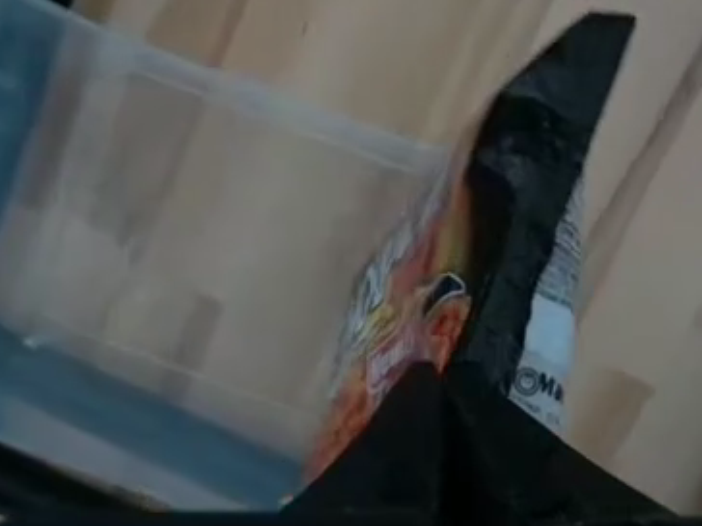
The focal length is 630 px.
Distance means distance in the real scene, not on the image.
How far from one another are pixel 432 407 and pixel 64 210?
0.795ft

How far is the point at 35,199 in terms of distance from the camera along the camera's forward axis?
28.1 cm

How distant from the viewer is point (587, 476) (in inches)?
2.49

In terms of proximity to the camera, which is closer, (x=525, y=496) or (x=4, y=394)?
(x=525, y=496)

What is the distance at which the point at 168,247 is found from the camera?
0.908 feet

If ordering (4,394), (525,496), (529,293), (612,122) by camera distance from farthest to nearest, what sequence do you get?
1. (4,394)
2. (612,122)
3. (529,293)
4. (525,496)

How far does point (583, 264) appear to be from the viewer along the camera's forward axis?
0.840ft

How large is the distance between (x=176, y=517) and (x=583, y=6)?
258mm

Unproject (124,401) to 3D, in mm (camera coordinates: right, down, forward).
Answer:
(-101, 63, 284)

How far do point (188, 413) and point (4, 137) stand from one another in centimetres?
14.0

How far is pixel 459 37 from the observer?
0.251 metres

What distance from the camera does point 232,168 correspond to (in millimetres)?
269

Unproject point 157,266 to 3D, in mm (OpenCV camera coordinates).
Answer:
(-84, 2, 278)

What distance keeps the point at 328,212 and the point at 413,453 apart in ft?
0.662

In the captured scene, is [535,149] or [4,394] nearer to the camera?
[535,149]

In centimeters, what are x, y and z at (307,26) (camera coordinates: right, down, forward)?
(-1.7, -9.6, 25.7)

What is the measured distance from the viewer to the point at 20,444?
0.278 metres

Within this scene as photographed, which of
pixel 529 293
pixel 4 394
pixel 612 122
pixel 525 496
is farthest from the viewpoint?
pixel 4 394

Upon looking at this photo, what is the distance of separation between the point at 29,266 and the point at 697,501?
0.315m

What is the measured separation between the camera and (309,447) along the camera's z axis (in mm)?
281

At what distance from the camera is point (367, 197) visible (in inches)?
10.37

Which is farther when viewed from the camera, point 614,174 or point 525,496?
point 614,174

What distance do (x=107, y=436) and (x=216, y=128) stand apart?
0.143 meters
